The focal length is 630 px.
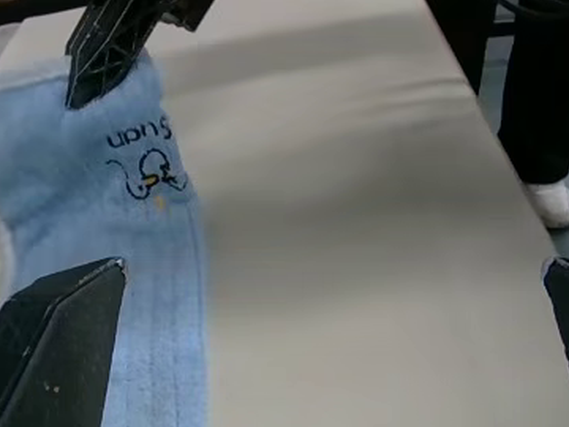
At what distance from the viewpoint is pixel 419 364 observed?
0.854 feet

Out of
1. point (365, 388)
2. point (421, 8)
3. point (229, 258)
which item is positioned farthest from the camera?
point (421, 8)

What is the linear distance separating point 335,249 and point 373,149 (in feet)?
0.288

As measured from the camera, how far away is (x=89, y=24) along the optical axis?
33.0cm

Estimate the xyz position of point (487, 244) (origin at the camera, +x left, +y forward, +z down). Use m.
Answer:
(-0.099, 0.306, 0.015)

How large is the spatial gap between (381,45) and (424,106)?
0.097 meters

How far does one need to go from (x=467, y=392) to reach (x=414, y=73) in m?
0.258

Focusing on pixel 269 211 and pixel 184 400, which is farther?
pixel 269 211

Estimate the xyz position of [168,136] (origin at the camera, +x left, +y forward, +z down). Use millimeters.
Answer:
(66, 362, -43)

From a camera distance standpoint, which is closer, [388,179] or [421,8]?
[388,179]

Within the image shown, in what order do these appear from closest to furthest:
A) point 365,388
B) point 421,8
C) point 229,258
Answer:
point 365,388, point 229,258, point 421,8

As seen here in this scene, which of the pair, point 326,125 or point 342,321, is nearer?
point 342,321

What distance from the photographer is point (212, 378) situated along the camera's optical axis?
0.272 m

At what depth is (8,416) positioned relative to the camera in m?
0.061

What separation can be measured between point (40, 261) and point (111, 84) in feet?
0.348

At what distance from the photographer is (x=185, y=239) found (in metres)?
0.343

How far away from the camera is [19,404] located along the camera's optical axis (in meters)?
0.063

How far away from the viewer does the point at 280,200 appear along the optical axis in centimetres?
35.8

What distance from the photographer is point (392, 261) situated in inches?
12.14

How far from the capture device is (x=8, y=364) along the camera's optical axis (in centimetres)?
6.6

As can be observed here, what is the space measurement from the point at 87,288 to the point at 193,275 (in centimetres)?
23.8

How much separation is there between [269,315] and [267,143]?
0.143 meters

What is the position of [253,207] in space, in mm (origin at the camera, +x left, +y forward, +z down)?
(18, 356, -3)
